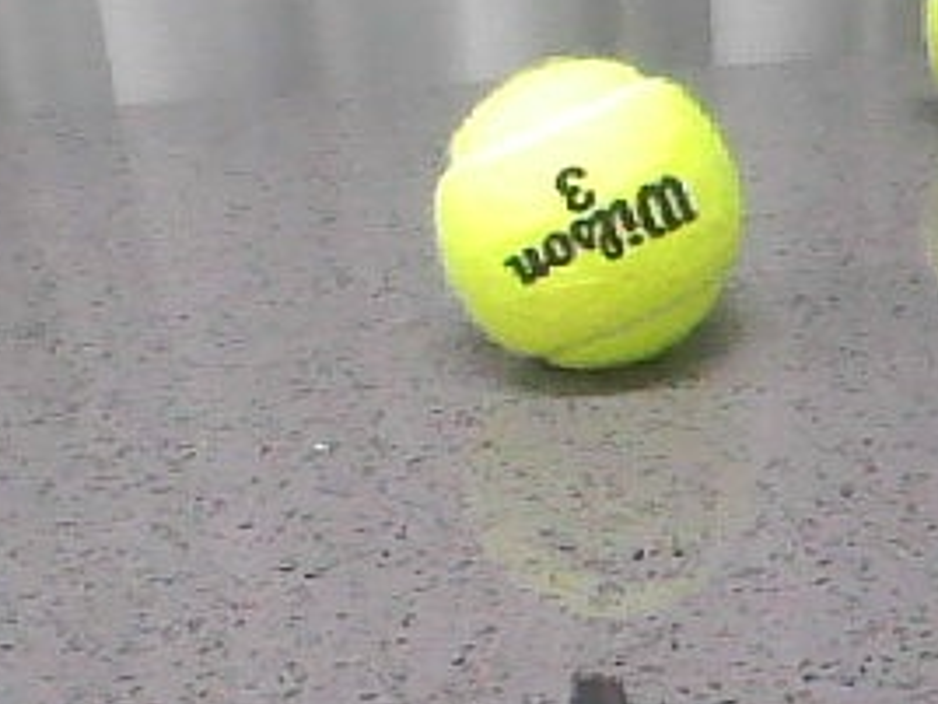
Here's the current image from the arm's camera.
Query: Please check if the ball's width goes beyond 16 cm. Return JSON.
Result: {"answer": false}
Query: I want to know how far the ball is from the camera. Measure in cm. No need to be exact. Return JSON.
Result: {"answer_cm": 36}
